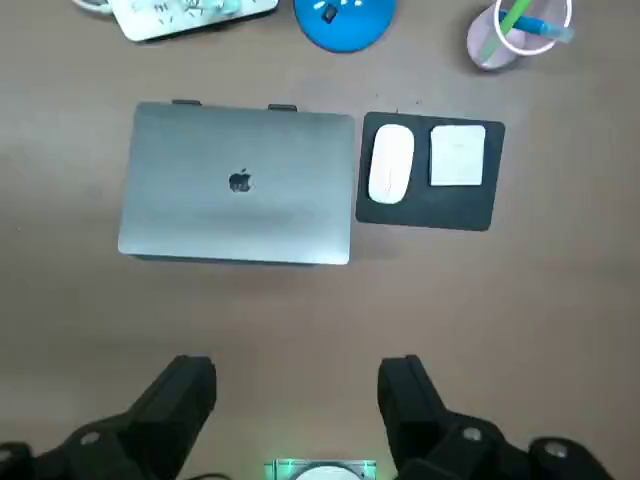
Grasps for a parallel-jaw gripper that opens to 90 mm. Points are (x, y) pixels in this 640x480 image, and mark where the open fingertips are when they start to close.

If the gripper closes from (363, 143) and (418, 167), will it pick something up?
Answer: Yes

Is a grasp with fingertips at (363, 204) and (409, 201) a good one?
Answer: No

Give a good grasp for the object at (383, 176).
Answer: [[363, 161], [415, 167]]

